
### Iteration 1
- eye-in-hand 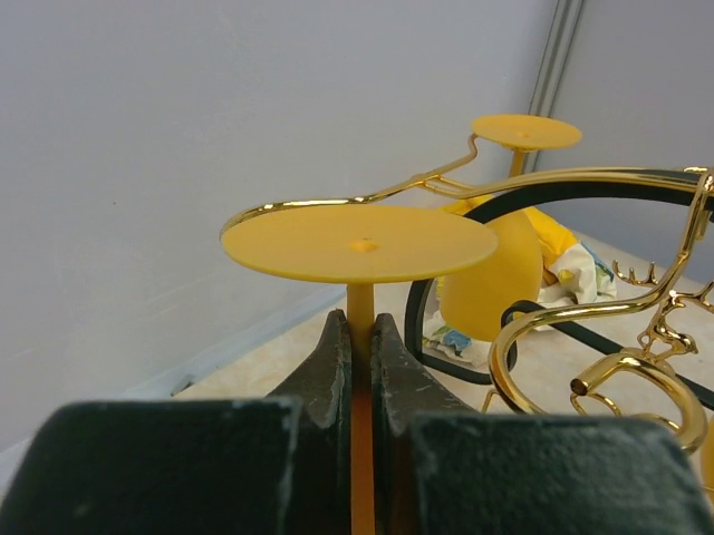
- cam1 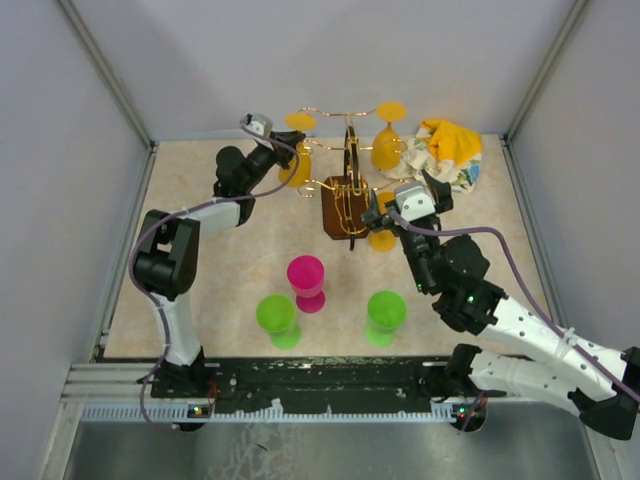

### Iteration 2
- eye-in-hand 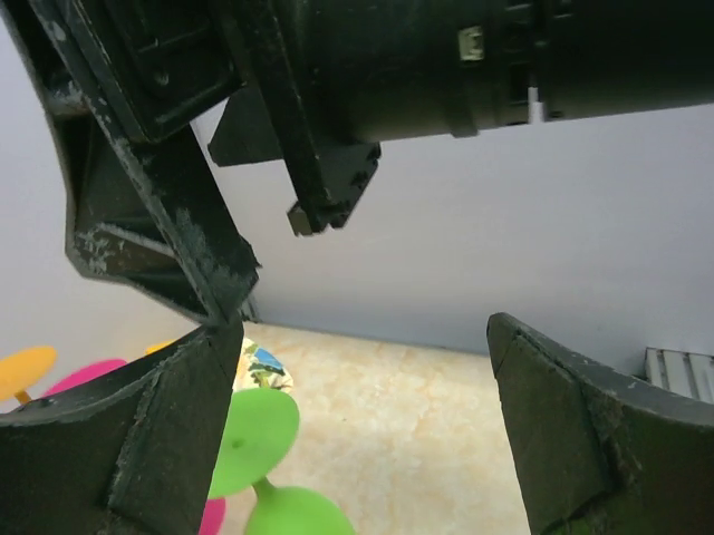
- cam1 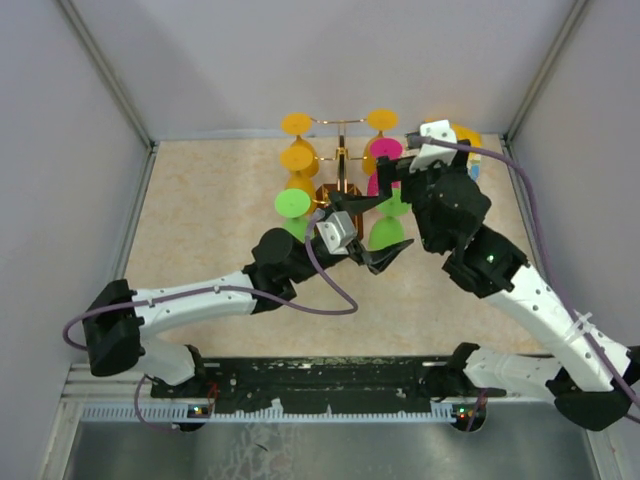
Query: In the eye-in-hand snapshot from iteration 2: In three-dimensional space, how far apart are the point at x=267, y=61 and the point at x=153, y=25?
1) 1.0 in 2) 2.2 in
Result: 1)
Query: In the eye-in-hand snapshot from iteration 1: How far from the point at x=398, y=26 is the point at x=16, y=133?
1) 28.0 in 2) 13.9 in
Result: 2)
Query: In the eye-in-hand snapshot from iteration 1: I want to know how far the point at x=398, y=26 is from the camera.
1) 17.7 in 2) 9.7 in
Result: 1)
